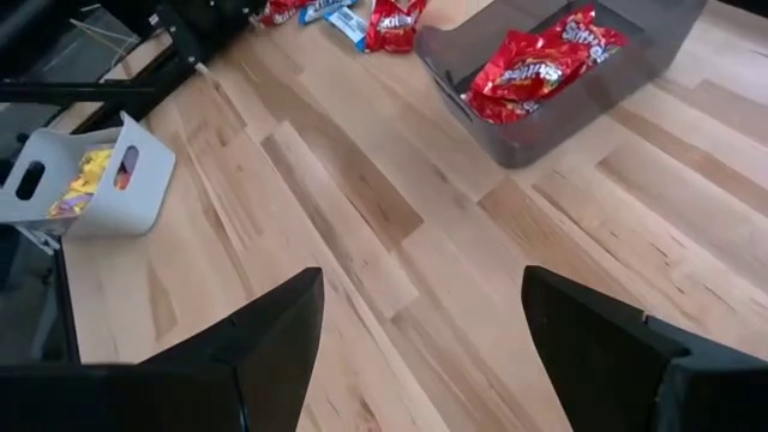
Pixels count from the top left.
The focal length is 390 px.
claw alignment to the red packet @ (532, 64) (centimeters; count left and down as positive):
(-11.2, -6.0)
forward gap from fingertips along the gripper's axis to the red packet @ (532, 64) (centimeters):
26.8
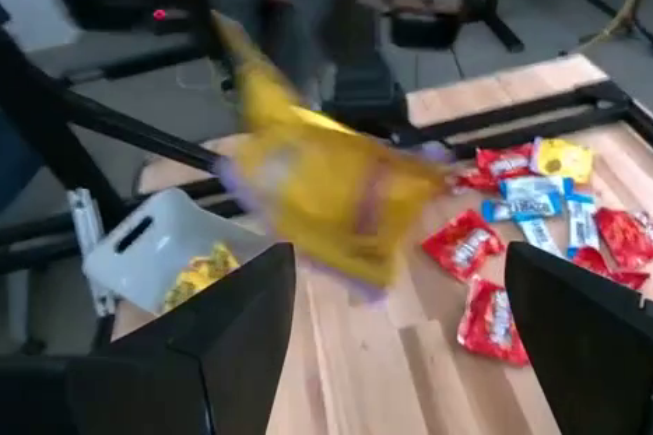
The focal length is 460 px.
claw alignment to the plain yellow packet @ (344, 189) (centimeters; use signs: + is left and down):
(1.6, -1.2)
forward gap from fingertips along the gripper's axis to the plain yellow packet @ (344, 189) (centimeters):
1.6
